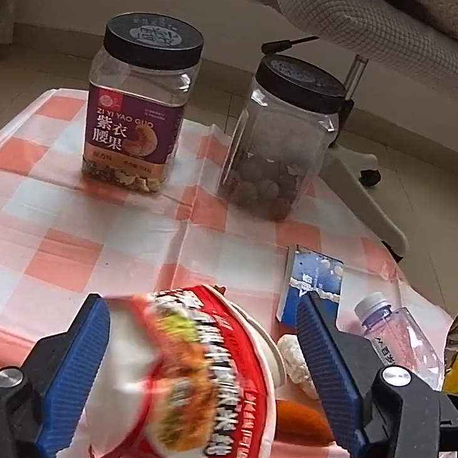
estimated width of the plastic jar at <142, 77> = 9 centimeters
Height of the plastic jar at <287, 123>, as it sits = 15 centimeters
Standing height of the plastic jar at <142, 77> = 16 centimeters
